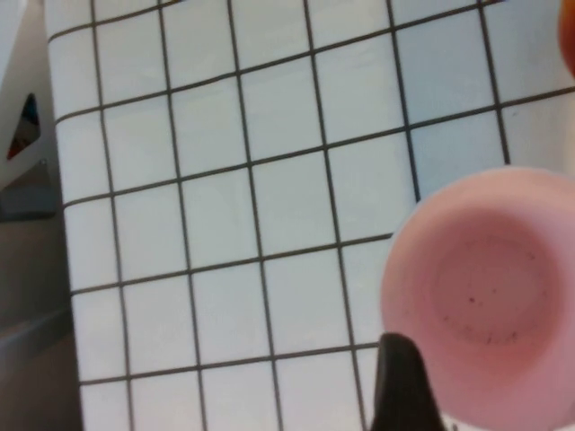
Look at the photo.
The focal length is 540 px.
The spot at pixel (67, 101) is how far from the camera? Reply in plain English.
The depth is 30.1 cm.
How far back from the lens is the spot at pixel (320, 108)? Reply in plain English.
I'd estimate 25.8 cm.
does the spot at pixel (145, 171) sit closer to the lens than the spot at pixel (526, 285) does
no
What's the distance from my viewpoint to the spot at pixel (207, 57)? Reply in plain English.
About 27.7 cm from the camera.
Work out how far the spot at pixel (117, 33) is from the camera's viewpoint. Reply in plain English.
Looks like 29.3 cm.
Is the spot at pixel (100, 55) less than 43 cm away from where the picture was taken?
yes
